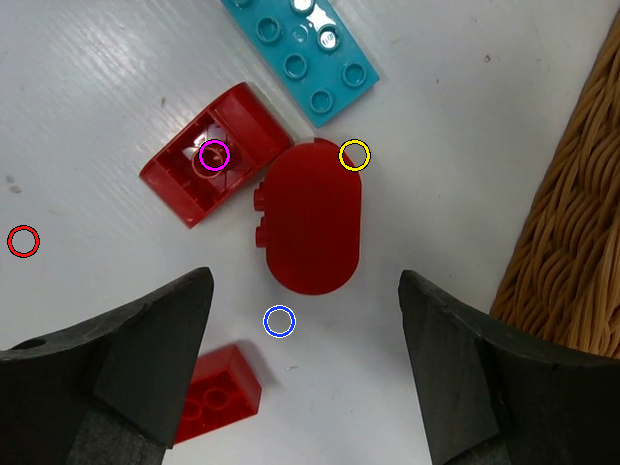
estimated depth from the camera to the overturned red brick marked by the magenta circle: 15.9 centimetres
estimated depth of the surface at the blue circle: 19.9 centimetres
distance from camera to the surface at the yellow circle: 17.3 centimetres
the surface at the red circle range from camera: 18.4 centimetres
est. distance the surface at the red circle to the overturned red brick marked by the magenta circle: 11.1 centimetres
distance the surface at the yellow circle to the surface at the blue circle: 9.3 centimetres
